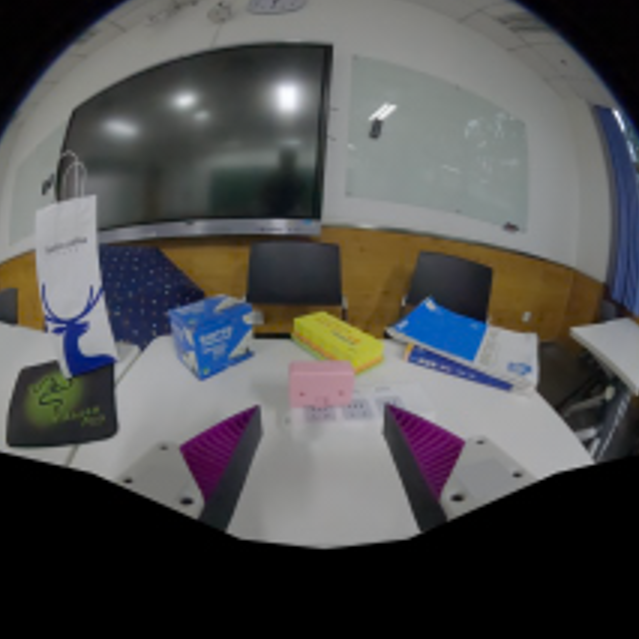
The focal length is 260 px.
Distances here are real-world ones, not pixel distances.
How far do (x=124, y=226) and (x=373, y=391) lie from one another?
1557mm

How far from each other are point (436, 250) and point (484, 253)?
423 mm

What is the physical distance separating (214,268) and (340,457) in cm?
135.6

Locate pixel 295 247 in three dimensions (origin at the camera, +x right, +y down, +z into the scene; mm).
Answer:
(-109, -323, 1146)

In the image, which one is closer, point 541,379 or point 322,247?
point 322,247

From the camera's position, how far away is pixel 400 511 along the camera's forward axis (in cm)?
18.7

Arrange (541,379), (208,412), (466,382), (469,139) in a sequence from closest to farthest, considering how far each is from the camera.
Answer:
(208,412)
(466,382)
(469,139)
(541,379)

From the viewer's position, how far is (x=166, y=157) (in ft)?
3.268

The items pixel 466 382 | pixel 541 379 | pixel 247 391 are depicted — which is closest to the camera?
pixel 247 391

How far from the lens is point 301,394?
265 millimetres

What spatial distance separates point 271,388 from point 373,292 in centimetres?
128.7

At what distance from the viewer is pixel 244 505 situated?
0.614 feet

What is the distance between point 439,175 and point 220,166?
48.82 inches

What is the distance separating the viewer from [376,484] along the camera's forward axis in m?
0.220

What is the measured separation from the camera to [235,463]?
0.103 metres

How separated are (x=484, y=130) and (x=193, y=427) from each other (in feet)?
6.828

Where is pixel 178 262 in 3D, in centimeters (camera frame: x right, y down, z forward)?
(-81.8, -32.3, 133.8)

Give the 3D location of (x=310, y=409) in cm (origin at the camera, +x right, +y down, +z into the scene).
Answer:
(-1.0, 10.1, 28.4)

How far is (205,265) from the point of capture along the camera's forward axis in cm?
136.7

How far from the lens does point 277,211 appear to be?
1.213 meters

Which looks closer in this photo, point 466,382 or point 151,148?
point 466,382

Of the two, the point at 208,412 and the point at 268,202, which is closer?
the point at 208,412

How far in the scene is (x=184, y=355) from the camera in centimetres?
36.4
